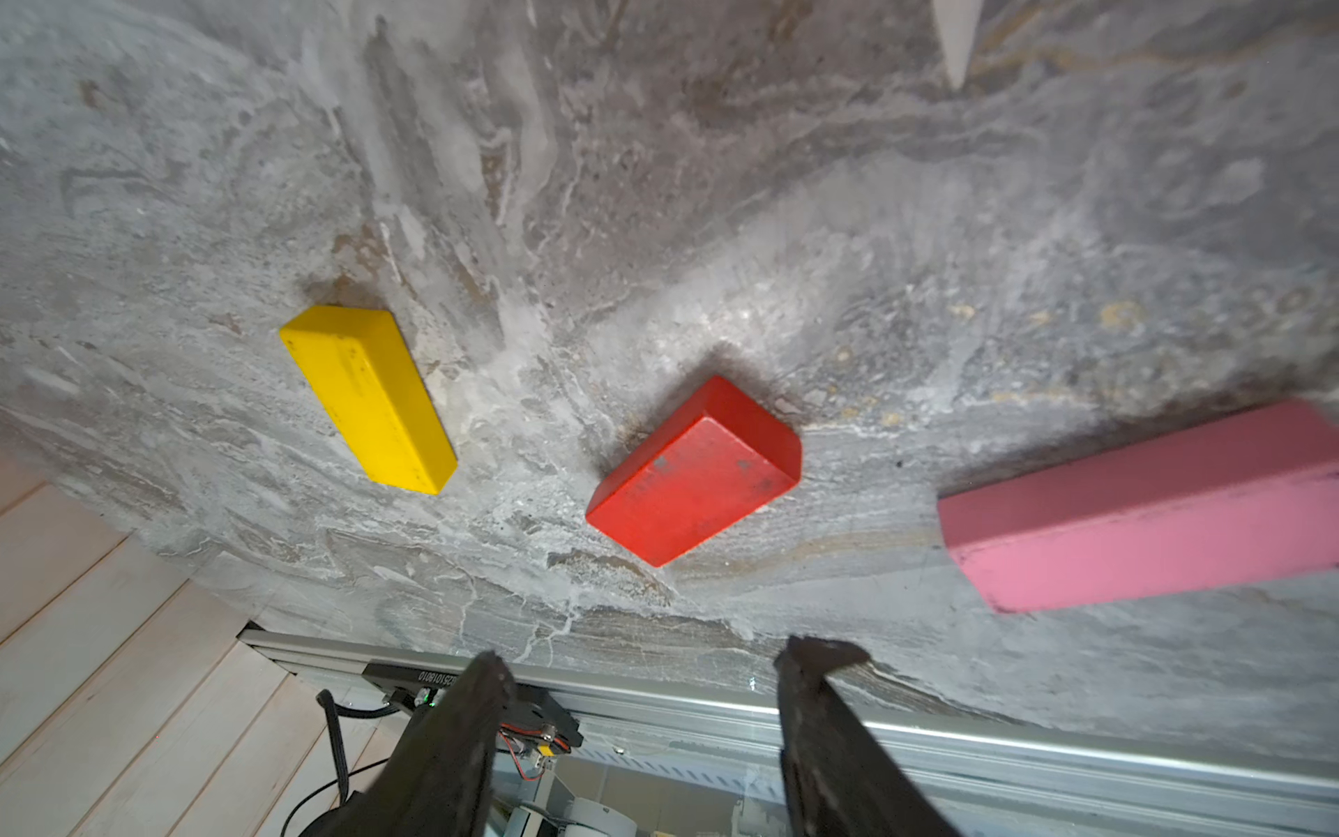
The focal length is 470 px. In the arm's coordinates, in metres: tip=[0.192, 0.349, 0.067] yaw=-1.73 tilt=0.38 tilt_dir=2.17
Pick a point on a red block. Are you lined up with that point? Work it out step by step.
Red block: at (694, 471)
Spot straight below the gripper: (690, 511)
Error right in the image ≈ 0.001 m
Error up in the image ≈ 0.015 m
Image right, in the arm's axes = (cos(yaw), sin(yaw)) = (cos(-1.73), sin(-1.73)) = (-0.159, -0.987)
Image up, in the arm's axes = (-sin(yaw), cos(yaw)) = (0.987, -0.159)
Move = error right × image right + error up × image up = 0.001 × (-0.159, -0.987) + 0.015 × (0.987, -0.159) = (0.015, -0.003) m
Goal = tip + move = (0.192, 0.349) + (0.015, -0.003) = (0.207, 0.346) m
Distance to move = √(0.015² + (-0.003)²) = 0.015 m
Lined up (within 0.02 m)? 0.015 < 0.02, so yes
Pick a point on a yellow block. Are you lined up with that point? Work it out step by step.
Yellow block: at (369, 399)
Spot straight below the gripper: (690, 511)
Error right in the image ≈ -0.094 m
Error up in the image ≈ 0.015 m
Image right, in the arm's axes = (cos(yaw), sin(yaw)) = (cos(-1.73), sin(-1.73)) = (-0.159, -0.987)
Image up, in the arm's axes = (-sin(yaw), cos(yaw)) = (0.987, -0.159)
Move = error right × image right + error up × image up = -0.094 × (-0.159, -0.987) + 0.015 × (0.987, -0.159) = (0.030, 0.090) m
Goal = tip + move = (0.192, 0.349) + (0.030, 0.090) = (0.222, 0.439) m
Distance to move = √(0.030² + 0.090²) = 0.095 m
Lined up (within 0.02 m)? 0.095 ≥ 0.02, so no
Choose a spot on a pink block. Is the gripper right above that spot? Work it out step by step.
Pink block: at (1144, 508)
Spot straight below the gripper: (690, 511)
Error right in the image ≈ 0.085 m
Error up in the image ≈ 0.031 m
Image right, in the arm's axes = (cos(yaw), sin(yaw)) = (cos(-1.73), sin(-1.73)) = (-0.159, -0.987)
Image up, in the arm's axes = (-sin(yaw), cos(yaw)) = (0.987, -0.159)
Move = error right × image right + error up × image up = 0.085 × (-0.159, -0.987) + 0.031 × (0.987, -0.159) = (0.017, -0.089) m
Goal = tip + move = (0.192, 0.349) + (0.017, -0.089) = (0.209, 0.260) m
Distance to move = √(0.017² + (-0.089)²) = 0.091 m
Lined up (within 0.02 m)? 0.091 ≥ 0.02, so no
